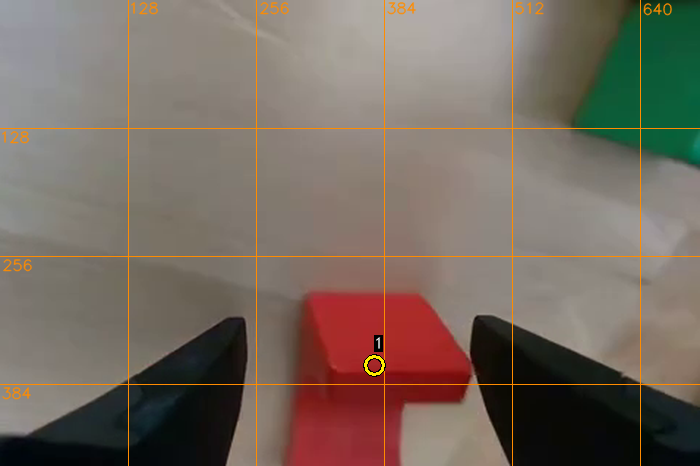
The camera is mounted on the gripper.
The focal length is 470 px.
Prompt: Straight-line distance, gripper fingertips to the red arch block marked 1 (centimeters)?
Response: 1.5

